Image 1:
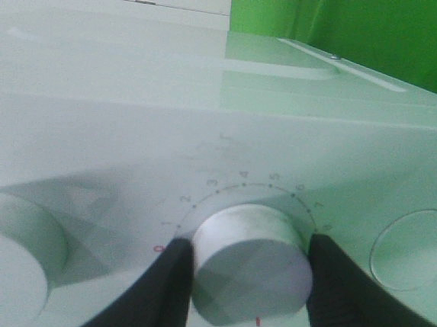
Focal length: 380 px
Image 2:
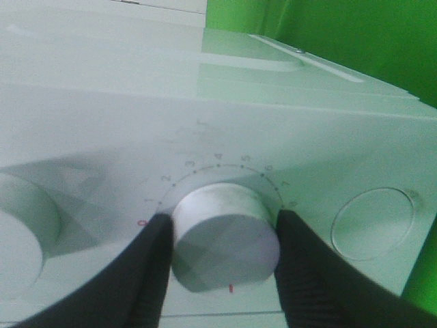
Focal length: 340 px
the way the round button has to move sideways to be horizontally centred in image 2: left.
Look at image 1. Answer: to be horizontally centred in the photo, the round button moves left.
